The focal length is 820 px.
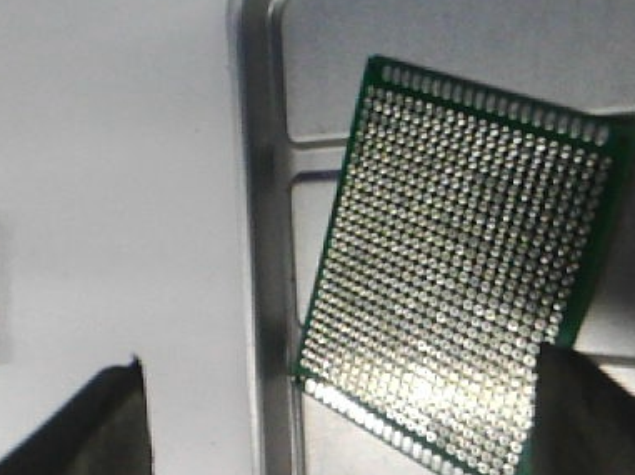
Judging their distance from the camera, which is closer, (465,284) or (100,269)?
(465,284)

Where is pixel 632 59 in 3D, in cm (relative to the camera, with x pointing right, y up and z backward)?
(5.6, 3.2, -14.5)

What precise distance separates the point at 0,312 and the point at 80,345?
0.146ft

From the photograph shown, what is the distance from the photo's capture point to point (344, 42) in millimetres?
183

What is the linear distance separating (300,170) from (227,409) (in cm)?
6.9

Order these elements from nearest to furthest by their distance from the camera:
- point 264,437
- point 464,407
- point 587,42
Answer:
point 587,42 < point 464,407 < point 264,437

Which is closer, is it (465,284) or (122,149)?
(465,284)

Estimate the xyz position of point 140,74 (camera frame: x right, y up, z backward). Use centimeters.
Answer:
(-5.0, 4.6, -23.0)

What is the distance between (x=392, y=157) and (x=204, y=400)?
91 mm

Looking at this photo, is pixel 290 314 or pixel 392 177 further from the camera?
pixel 290 314

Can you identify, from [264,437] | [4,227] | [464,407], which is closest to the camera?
[464,407]

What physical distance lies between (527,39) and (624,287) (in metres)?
0.050

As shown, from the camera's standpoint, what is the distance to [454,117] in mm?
166

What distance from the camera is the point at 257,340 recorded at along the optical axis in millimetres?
197

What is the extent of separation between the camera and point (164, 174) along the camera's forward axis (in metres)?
0.227

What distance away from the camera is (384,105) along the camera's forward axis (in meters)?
0.176

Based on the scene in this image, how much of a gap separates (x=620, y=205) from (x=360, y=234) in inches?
2.26

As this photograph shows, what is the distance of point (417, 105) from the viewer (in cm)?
17.1

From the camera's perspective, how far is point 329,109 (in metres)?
0.187

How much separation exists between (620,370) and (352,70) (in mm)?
83

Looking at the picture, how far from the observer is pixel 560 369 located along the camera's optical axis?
4.16 inches

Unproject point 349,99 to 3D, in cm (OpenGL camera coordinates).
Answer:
(0.7, 3.1, -18.3)

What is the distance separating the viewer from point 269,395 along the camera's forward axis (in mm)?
199
